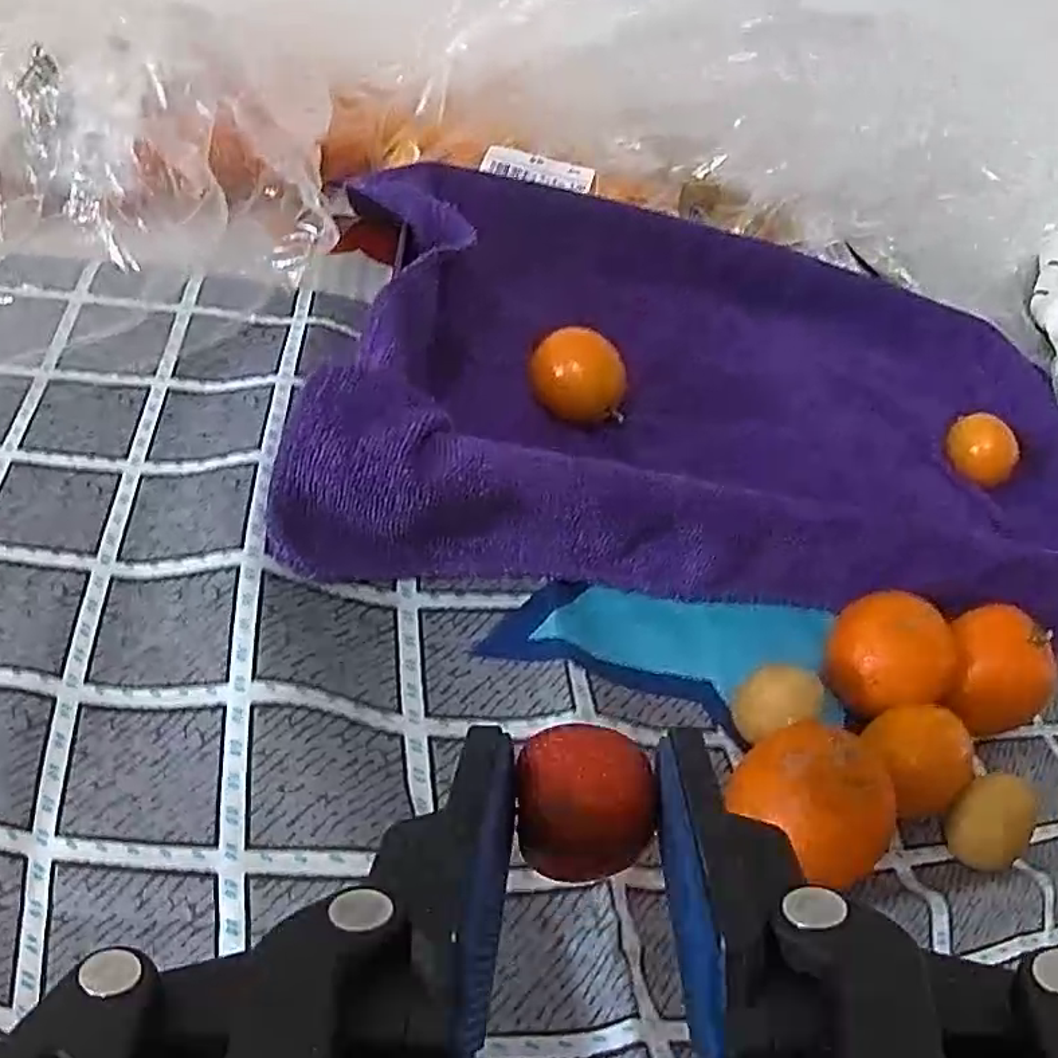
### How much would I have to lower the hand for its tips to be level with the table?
5.1 centimeters

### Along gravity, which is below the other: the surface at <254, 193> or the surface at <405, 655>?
the surface at <405, 655>

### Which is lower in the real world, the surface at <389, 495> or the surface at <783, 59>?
the surface at <389, 495>

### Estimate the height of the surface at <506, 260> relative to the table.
1.6 centimeters

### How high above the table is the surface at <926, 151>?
10.8 centimeters

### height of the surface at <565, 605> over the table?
0.0 centimeters

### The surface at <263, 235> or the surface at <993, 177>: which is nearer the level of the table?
the surface at <263, 235>

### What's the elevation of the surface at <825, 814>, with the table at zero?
2.5 centimeters

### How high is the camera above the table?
16.0 centimeters

